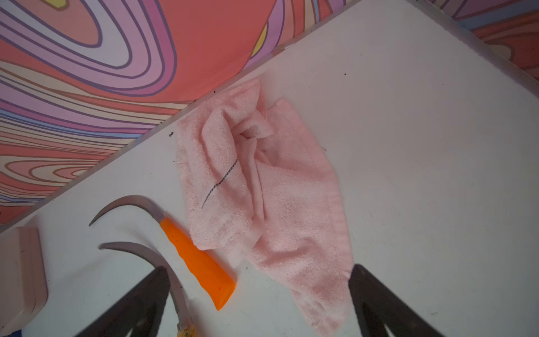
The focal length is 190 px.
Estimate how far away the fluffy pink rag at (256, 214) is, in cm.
24.1
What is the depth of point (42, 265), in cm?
34.4
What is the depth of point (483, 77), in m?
0.214
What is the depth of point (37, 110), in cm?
29.4
